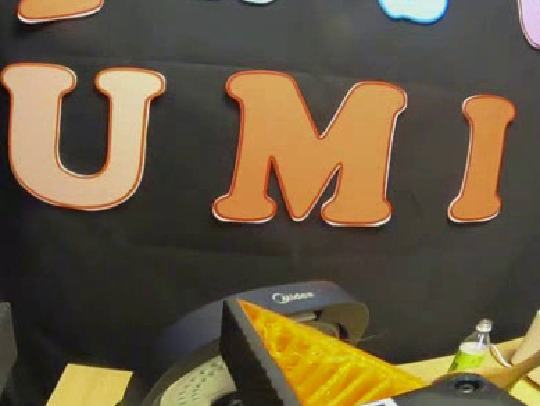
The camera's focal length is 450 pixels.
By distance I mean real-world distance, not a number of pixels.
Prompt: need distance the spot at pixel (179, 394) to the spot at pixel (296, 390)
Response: 13.1 inches.

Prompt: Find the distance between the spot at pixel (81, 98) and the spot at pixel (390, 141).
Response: 24.3 inches.

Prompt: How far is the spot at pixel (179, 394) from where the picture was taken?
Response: 15.4 inches.

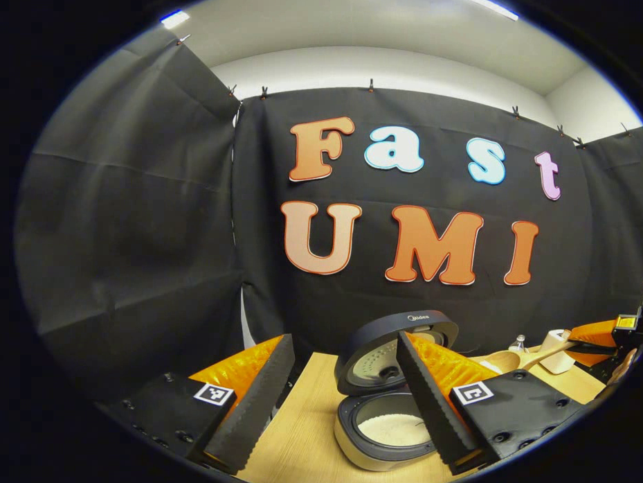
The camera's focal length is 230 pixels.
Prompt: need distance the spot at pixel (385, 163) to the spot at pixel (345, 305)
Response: 25.4 inches.

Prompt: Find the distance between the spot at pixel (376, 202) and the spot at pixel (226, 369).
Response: 30.7 inches.

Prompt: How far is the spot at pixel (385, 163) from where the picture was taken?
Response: 30.6 inches.

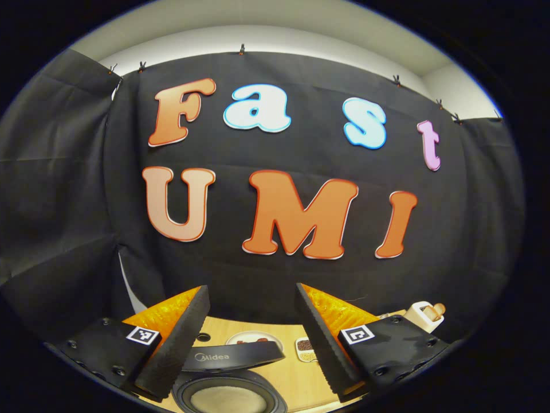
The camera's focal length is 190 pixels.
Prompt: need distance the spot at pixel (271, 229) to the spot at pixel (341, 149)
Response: 14.9 inches.

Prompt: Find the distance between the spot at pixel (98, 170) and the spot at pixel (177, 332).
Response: 36.2 inches.

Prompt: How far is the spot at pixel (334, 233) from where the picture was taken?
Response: 23.3 inches.

